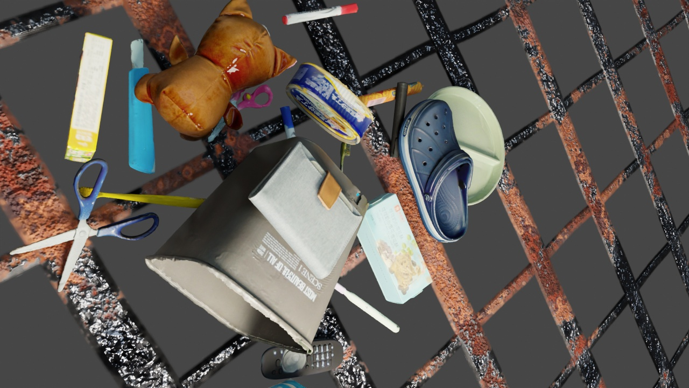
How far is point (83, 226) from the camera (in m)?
0.60
